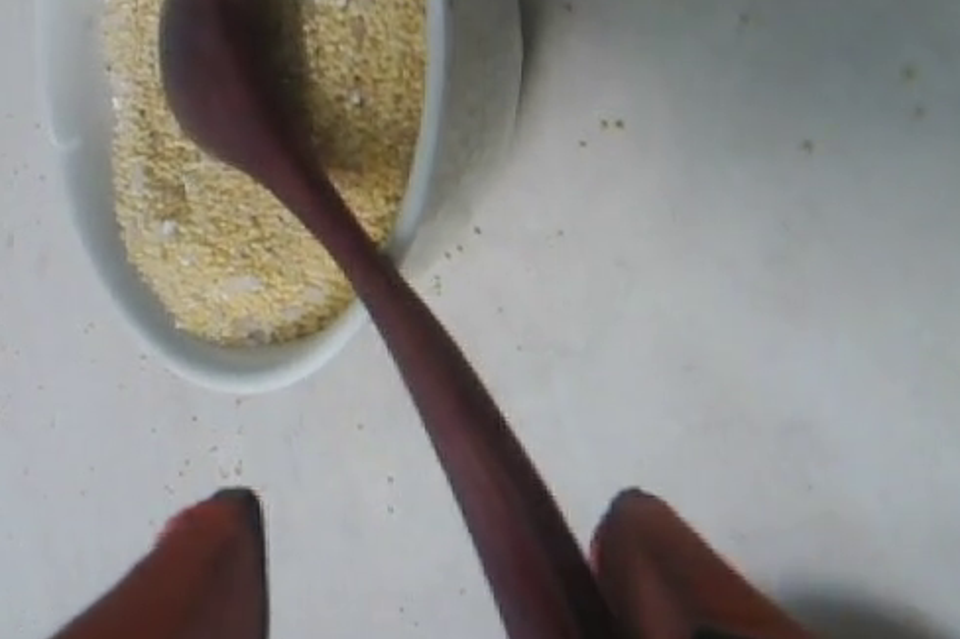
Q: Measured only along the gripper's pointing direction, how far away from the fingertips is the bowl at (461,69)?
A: 4.5 cm
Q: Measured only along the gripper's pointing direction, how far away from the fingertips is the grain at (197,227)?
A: 8.8 cm
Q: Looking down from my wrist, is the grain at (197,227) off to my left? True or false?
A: true
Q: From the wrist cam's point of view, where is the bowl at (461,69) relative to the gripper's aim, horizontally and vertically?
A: 0.3 cm right and 5.4 cm up
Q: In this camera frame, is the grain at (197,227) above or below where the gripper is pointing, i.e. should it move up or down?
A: up
